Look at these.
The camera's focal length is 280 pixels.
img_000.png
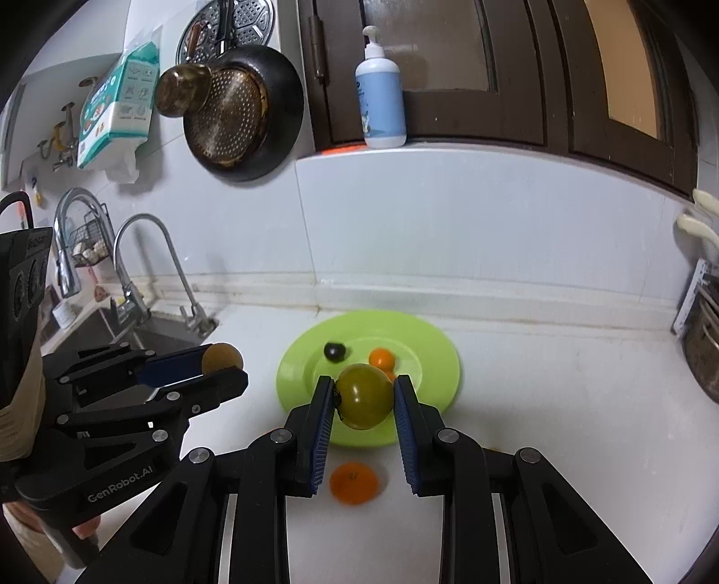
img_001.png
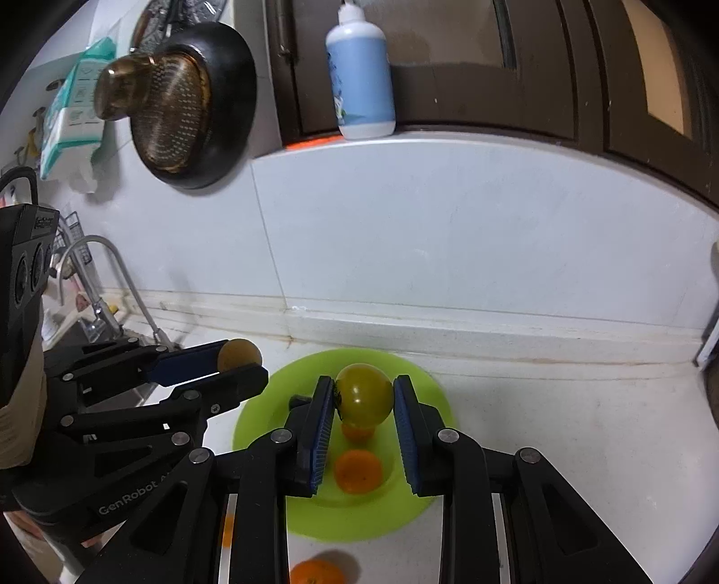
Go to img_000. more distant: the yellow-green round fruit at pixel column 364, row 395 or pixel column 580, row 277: Pixel column 580, row 277.
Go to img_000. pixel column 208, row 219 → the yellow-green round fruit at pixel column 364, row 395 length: 49 centimeters.
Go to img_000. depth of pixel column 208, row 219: 44 centimeters.
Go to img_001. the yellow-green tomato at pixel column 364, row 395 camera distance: 10 centimeters.
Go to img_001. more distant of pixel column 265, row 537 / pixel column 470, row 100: Pixel column 470, row 100.
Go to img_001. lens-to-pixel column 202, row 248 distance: 35 centimeters.
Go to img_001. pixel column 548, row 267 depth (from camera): 24 centimeters.
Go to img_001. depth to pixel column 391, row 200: 25 centimeters.
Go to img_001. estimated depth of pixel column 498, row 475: 6 centimeters.
